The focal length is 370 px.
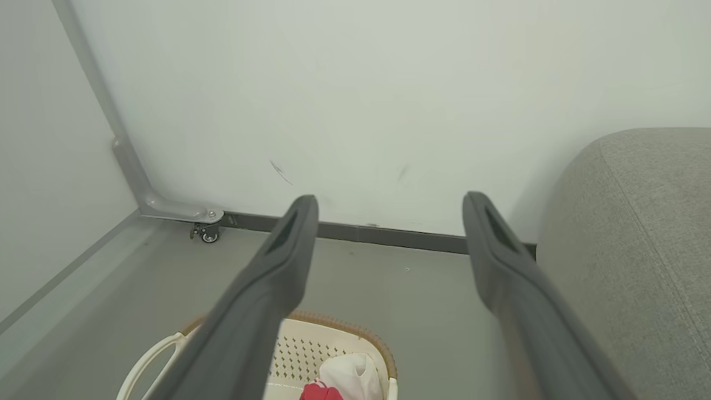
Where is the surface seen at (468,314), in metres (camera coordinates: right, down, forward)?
(0.197, 0.199, 0.629)

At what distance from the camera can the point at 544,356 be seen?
63mm

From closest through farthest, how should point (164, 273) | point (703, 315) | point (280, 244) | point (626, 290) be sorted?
point (280, 244) < point (703, 315) < point (626, 290) < point (164, 273)

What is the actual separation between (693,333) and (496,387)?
347 millimetres

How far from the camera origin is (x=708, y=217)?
0.283 metres

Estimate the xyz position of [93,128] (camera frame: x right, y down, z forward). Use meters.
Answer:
(-0.511, -0.140, 0.717)

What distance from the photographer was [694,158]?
0.345 m

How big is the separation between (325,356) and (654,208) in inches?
16.37

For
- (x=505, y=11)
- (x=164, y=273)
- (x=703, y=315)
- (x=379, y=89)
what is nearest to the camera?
(x=703, y=315)

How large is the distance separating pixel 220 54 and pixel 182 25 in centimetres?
7.4

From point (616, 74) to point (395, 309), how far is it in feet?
1.615

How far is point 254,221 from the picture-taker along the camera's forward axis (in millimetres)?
834

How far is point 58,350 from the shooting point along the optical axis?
647mm

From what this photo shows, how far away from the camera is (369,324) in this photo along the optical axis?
63.0 centimetres

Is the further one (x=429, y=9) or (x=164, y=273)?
(x=164, y=273)

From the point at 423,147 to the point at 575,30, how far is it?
26.8 cm

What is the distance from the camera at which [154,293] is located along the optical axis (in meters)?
0.736

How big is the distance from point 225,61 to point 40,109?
1.079ft

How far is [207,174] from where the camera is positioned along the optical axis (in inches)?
31.08

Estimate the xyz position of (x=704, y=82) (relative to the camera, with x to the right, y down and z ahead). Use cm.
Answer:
(44.9, -15.1, 43.2)

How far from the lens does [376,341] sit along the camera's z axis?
0.438 metres

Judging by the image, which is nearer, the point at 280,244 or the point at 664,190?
the point at 280,244

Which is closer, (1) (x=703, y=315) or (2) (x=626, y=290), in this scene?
(1) (x=703, y=315)
